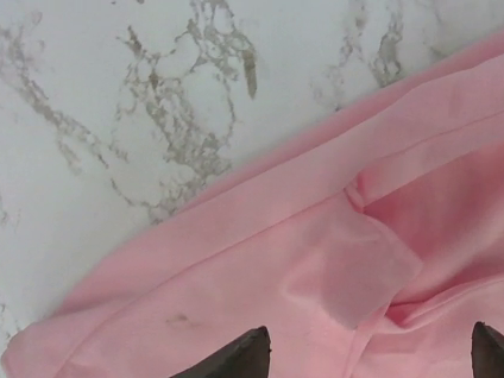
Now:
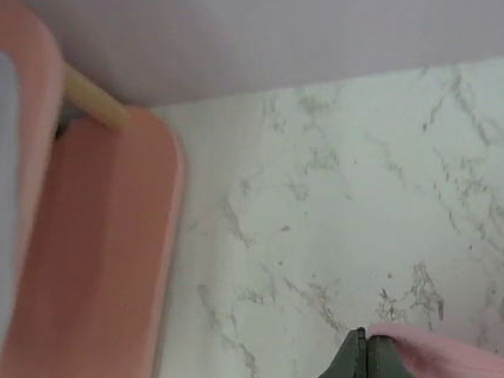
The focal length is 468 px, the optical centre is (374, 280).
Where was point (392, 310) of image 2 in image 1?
[156, 80]
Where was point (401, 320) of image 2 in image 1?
[174, 100]
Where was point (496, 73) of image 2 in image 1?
out of view
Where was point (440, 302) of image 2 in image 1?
[248, 55]
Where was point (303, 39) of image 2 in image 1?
out of view
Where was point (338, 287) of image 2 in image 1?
[42, 30]
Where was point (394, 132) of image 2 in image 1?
out of view
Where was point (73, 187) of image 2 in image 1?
out of view
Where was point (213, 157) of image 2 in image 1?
out of view
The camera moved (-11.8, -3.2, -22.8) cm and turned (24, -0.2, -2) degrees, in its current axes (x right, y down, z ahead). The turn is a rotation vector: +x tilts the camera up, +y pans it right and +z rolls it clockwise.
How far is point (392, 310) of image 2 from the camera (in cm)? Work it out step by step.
In image 1: (156, 80)
Lens distortion: small
Without the rotation = (156, 80) rotated by (-24, 0.2, 2) degrees = (179, 280)
Parallax in x = 179 - 392 = -213 px
Pixels from centre = 179 - 374 = -195 px
Depth = (focal length · move right - pixels from centre · move ahead) / parallax = (468 · (-11.8) - (-195) · (-22.8)) / (-213) = (-5522.4 - 4446) / (-213) = -9968.4 / (-213) = 46.8 cm
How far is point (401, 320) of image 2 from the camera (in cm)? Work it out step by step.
In image 1: (174, 100)
Lens distortion: small
Without the rotation = (174, 100) rotated by (-24, 0.2, 2) degrees = (192, 298)
Parallax in x = 192 - 401 = -209 px
Pixels from centre = 192 - 374 = -182 px
Depth = (focal length · move right - pixels from centre · move ahead) / parallax = (468 · (-11.8) - (-182) · (-22.8)) / (-209) = (-5522.4 - 4149.6) / (-209) = -9672 / (-209) = 46.3 cm
